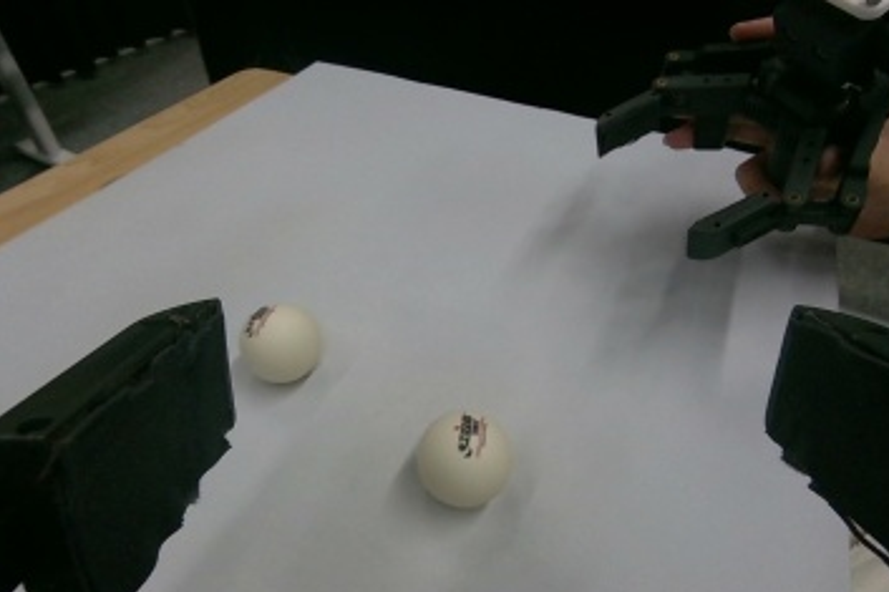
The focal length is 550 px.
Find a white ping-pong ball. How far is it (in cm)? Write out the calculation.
Location: (464, 447)
Edges: (430, 425), (498, 493)
Size in pixels = √((498 − 430)² + (493 − 425)²) = 96 px
Real size ≈ 3.8 cm
Depth = focal length × real size ÷ size in pixels = 550 × 3.8 ÷ 96 = 21.8 cm
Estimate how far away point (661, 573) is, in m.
0.221
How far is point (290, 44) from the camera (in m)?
1.128
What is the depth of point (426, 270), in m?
0.348
